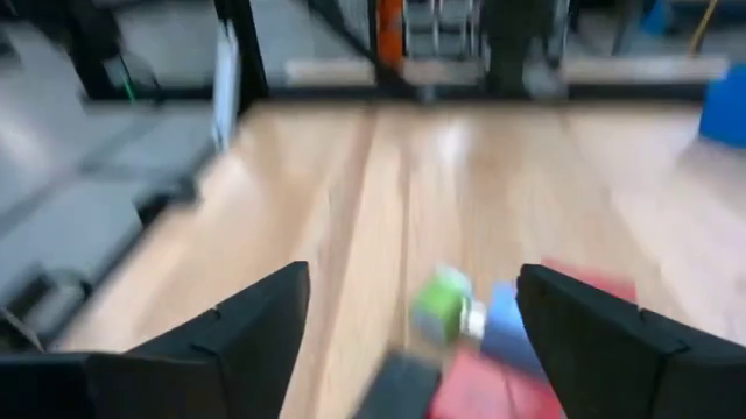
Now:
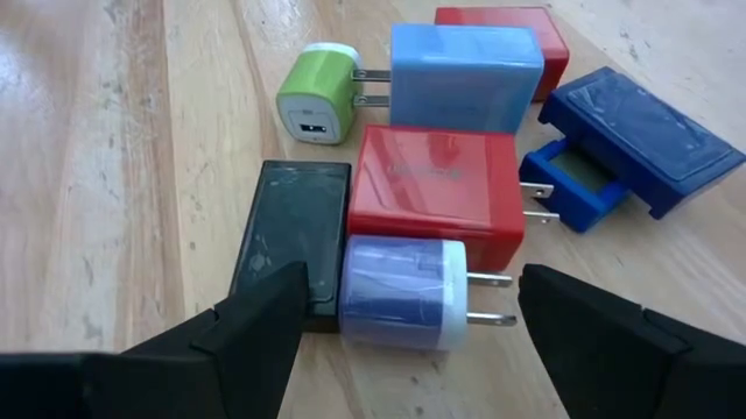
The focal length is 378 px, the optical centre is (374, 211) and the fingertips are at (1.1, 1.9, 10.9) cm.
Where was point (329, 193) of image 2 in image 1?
[422, 385]
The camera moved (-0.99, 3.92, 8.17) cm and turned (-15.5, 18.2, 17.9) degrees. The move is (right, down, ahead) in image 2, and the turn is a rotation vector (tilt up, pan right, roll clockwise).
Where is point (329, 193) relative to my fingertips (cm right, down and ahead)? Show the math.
Same point in image 1: (422, 385)
Lens distortion: small
With the camera's turn undone = (422, 385) rotated by (15.5, -18.2, -17.9) degrees = (335, 270)
Disparity in y = 270 − 193 = 77 px
Pixels from centre = 270 − 211 = 59 px
Depth = (focal length × move down − pixels from centre × move ahead) / disparity = (378 × 3.92 − 59 × 8.17) / 77 = (1481.76 − 482.03) / 77 = 999.73 / 77 = 13.0 cm
Right of the camera = (x − centre x) × depth / focal length = (329 − 374) × 13.0 / 378 = -1.5 cm
Down from the camera = (y − centre y) × depth / focal length = (193 − 211) × 13.0 / 378 = -0.6 cm
From the fingertips = (right, down, depth) − fingertips = (-1.5, -0.6, 13.0) − (1.1, 1.9, 10.9) = (-2.6, -2.5, 2.1) cm
Is that point where the fingertips would close? no
